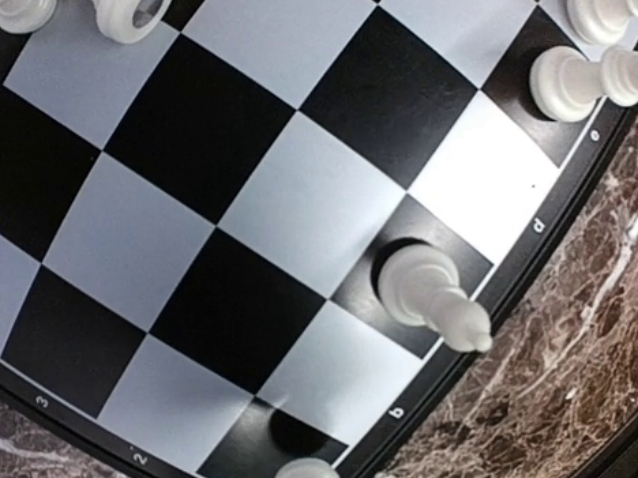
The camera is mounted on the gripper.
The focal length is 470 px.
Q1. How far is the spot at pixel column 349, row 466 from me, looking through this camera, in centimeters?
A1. 12.3 cm

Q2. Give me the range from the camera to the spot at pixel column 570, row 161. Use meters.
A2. 0.114 m

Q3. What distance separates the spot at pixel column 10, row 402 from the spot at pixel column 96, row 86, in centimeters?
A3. 8.8 cm

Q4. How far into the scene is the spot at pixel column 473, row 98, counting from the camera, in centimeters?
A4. 10.6 cm

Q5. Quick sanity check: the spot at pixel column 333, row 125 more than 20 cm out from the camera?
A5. Nope

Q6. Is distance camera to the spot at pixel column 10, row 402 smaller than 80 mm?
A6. Nope

